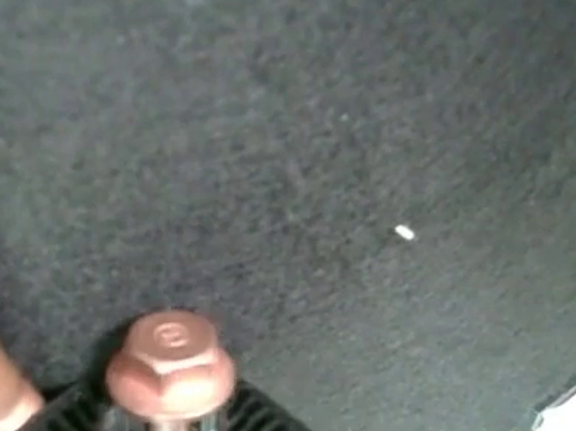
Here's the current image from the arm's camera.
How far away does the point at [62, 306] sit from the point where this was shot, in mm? 110
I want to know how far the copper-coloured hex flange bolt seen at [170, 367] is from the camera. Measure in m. 0.105
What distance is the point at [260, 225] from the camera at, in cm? 12.2
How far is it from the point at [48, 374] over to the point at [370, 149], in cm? 7.2
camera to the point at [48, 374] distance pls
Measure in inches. 4.5
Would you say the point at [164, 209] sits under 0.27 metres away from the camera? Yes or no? Yes
